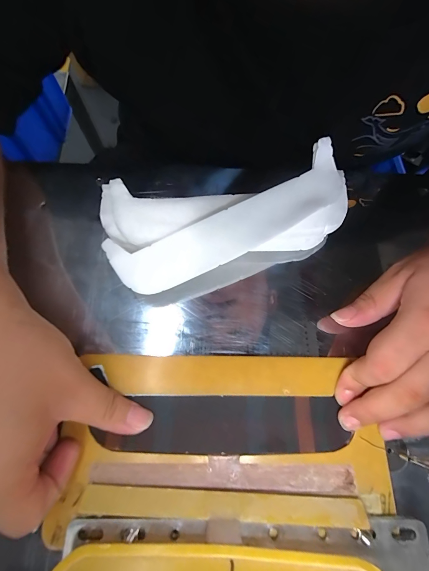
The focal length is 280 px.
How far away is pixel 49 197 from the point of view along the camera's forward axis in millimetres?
266

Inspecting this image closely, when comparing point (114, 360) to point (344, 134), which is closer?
point (114, 360)

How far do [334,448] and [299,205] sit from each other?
0.591 ft

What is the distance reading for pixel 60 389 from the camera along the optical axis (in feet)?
0.535

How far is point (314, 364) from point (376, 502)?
92 millimetres

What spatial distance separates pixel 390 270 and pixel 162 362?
18.9cm

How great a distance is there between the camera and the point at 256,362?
0.213 metres

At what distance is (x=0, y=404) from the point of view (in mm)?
140

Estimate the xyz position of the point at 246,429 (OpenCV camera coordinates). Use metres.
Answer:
(0.023, 0.103, 0.202)

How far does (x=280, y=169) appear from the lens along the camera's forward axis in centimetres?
29.4

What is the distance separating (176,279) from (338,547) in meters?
0.198

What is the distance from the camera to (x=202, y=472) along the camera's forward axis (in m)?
0.194

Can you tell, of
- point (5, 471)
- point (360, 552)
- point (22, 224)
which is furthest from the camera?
point (22, 224)

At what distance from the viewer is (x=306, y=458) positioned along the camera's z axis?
0.195 meters

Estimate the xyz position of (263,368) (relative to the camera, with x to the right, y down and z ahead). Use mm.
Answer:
(37, 62, 210)

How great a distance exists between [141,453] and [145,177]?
263 millimetres

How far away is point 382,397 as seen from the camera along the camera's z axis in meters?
0.180

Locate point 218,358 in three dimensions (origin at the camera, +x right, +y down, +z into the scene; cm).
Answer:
(0.3, 5.6, 21.7)

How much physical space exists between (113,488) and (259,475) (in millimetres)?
97

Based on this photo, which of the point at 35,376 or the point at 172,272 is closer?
the point at 35,376

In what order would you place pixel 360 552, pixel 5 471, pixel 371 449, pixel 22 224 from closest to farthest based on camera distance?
pixel 5 471 < pixel 360 552 < pixel 371 449 < pixel 22 224

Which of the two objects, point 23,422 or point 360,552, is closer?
point 23,422

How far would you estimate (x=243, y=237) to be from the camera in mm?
214
